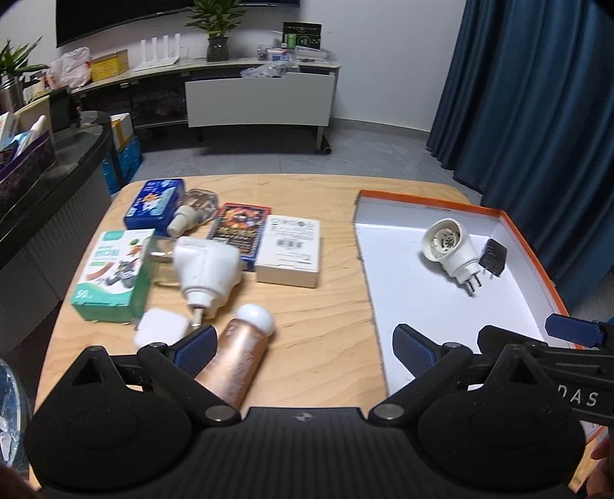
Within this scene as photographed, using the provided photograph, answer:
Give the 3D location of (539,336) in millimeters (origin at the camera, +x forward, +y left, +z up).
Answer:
(255, -284, -89)

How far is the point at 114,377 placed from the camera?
0.222 ft

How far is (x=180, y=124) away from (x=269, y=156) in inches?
27.48

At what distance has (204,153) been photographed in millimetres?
1257

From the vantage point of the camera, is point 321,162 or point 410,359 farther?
point 321,162

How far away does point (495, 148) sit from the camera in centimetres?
112.4

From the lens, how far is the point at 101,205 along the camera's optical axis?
1.642 ft

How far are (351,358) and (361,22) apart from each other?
1.659 metres

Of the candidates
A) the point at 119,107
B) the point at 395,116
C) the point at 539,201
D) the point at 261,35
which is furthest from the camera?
the point at 395,116

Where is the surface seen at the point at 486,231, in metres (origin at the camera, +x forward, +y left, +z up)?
(0.365, -0.266, 0.048)

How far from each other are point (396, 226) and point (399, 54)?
1.520m

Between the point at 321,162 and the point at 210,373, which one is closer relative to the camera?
the point at 210,373

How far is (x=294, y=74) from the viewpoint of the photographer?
958mm

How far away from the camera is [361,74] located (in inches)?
54.19

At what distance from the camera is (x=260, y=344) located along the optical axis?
212 mm

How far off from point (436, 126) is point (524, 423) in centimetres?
181.8

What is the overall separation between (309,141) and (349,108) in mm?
391

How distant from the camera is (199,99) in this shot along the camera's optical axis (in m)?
0.964

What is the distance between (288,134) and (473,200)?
1.051m

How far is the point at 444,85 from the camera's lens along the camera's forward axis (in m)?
1.387

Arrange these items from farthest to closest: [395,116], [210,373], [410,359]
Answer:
[395,116] → [210,373] → [410,359]

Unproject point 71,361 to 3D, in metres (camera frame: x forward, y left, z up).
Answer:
(0.186, 0.216, -0.091)

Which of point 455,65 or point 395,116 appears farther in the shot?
point 395,116
